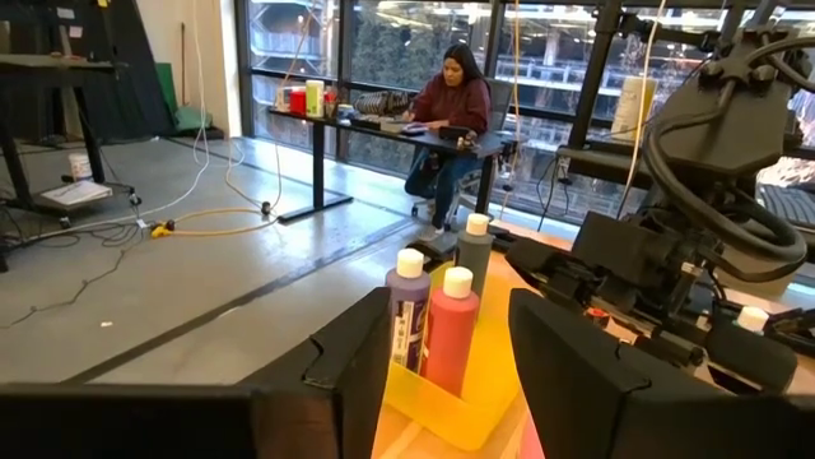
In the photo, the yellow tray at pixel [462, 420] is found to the right of the gripper.
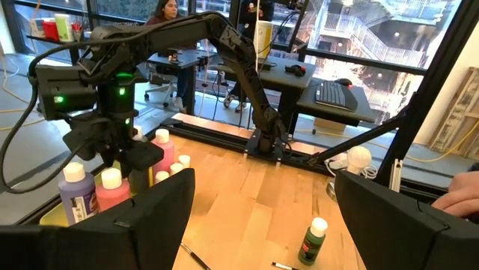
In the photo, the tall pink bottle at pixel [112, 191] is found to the left of the gripper.
